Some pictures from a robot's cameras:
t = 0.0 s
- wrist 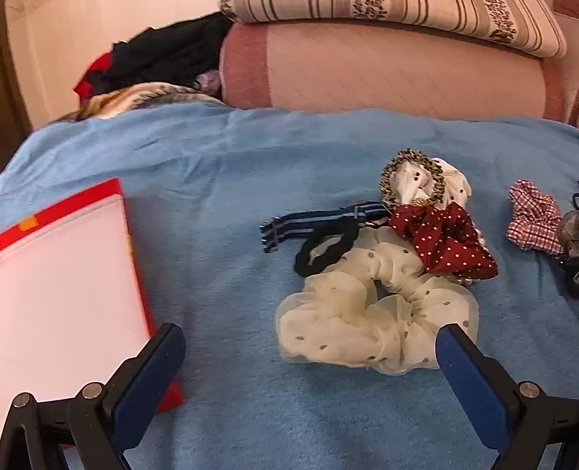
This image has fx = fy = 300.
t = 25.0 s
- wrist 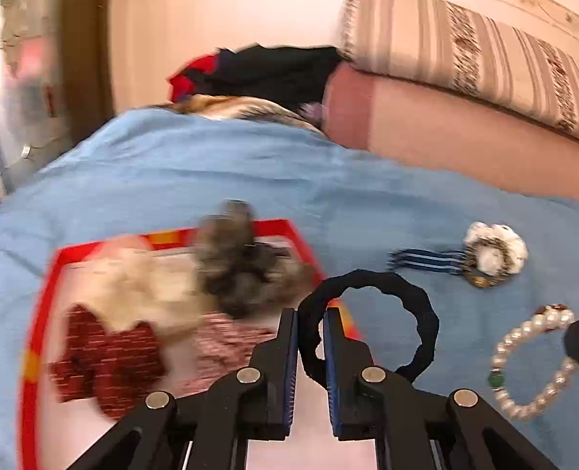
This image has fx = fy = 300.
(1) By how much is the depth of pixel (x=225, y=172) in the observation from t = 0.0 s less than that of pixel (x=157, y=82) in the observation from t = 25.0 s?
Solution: 626 mm
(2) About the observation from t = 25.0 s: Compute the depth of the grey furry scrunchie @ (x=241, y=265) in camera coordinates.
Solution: 224 mm
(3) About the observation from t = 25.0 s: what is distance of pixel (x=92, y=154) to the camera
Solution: 509 mm
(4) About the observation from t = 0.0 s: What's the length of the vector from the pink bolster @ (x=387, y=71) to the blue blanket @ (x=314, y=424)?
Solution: 553 mm
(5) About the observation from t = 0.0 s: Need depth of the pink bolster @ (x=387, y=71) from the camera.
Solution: 473 mm
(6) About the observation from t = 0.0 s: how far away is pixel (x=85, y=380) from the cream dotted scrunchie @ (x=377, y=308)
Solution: 202 mm
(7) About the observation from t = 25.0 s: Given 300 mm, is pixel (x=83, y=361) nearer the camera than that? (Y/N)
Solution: Y
